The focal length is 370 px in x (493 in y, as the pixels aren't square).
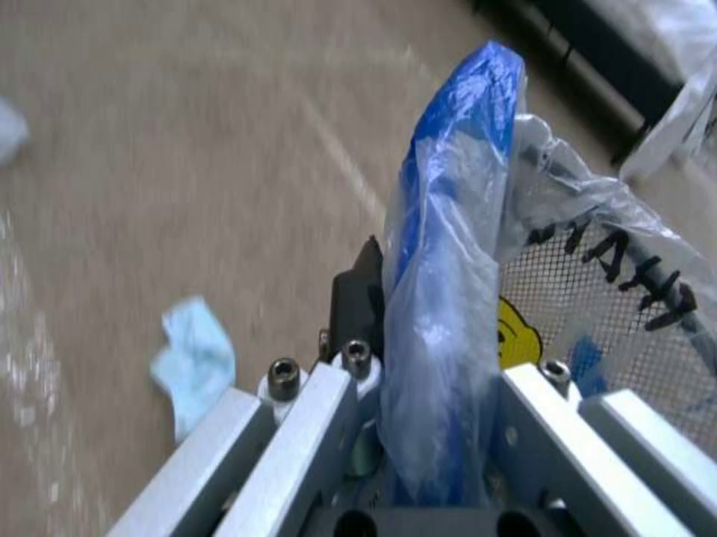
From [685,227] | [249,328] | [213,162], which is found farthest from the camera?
[685,227]

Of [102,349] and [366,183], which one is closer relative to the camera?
[102,349]

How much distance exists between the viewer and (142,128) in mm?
554

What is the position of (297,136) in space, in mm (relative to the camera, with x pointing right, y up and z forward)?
(-122, 196, 723)

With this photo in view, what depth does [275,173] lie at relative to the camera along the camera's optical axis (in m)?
0.638

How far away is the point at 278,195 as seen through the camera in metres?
0.615

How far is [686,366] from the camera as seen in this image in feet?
0.577

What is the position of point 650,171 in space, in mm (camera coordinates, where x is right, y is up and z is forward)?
(1334, 330, 1654)

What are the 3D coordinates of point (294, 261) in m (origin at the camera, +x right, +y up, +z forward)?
(-0.099, 0.007, 0.562)

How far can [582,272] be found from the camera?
0.189 metres

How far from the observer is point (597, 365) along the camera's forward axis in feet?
0.646

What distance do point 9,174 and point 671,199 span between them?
8.503 ft

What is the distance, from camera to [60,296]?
38.9 centimetres

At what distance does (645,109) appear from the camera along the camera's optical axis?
5.353 ft

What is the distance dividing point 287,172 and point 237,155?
88mm

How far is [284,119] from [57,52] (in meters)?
0.363

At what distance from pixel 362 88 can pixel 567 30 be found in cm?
140.4

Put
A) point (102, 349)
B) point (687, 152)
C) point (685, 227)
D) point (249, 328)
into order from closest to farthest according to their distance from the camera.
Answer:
point (102, 349)
point (249, 328)
point (685, 227)
point (687, 152)

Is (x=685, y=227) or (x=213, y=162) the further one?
(x=685, y=227)

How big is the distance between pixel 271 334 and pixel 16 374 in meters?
0.253

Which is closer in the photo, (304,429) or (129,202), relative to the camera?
(304,429)

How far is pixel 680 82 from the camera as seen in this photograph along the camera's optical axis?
1.518 metres

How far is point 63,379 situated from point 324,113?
23.87 inches
